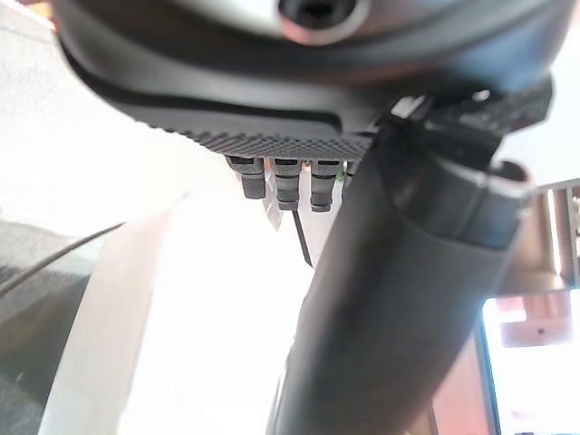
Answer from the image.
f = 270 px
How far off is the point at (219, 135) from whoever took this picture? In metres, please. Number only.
0.074
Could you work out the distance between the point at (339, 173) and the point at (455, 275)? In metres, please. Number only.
0.123
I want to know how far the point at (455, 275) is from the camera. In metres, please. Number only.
0.053
